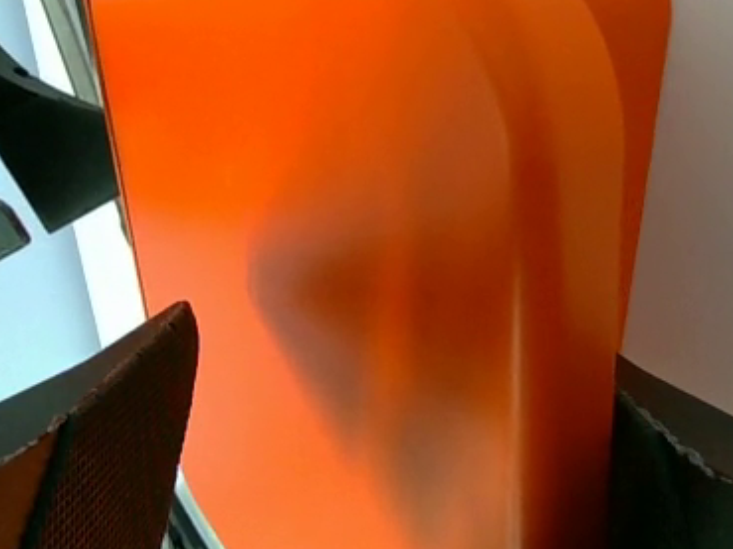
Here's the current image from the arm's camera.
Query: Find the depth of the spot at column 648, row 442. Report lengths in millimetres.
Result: It's about 86 millimetres away.
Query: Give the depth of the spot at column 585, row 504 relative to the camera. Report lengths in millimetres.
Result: About 95 millimetres from the camera.
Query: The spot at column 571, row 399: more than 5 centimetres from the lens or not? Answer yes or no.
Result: Yes.
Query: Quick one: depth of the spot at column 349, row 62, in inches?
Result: The camera is 3.8 inches from the spot at column 349, row 62.
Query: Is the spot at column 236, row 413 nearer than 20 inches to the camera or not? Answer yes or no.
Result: Yes.
